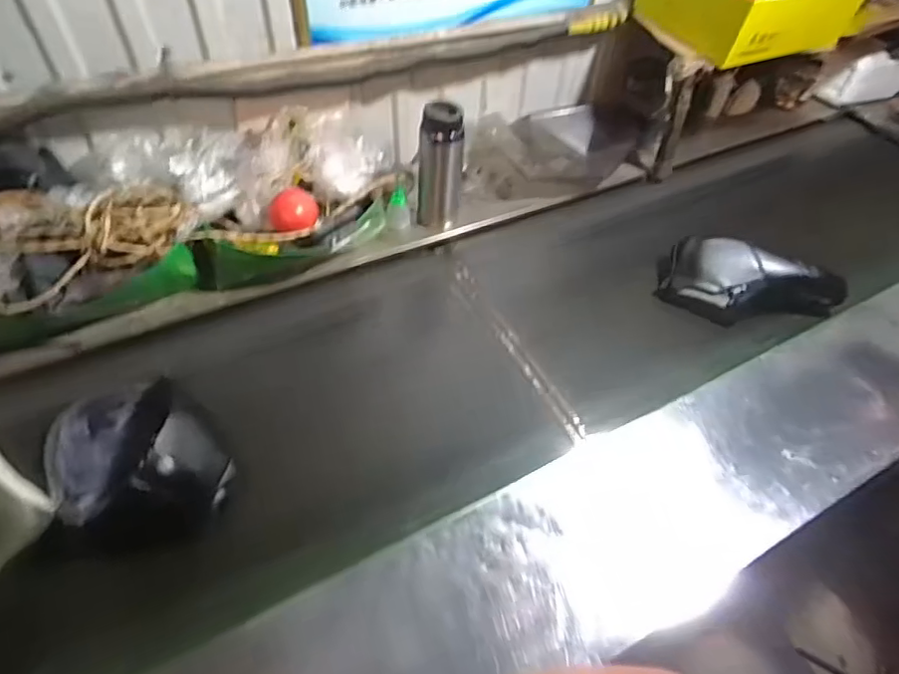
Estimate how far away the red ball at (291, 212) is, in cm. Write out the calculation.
Endpoints: (267, 209), (320, 209)
Physical span ≈ 9.0 cm
Span in pixels = 320 − 267 = 53 px
Focal length ≈ 570 px
Distance from the camera = focal length × physical span ÷ span in pixels = 570 × 9.0 ÷ 53 = 96.8 cm
